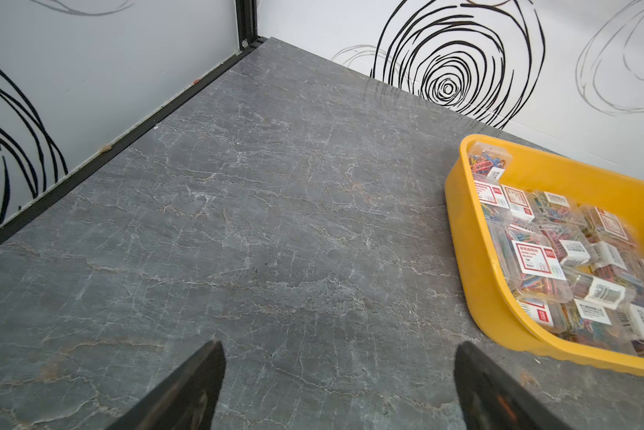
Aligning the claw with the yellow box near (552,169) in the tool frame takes 303 millimetres right and 31 millimetres down.
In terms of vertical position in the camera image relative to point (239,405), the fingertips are further up.
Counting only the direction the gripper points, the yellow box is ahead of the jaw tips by 281 millimetres.
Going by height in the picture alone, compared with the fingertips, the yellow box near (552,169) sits higher.
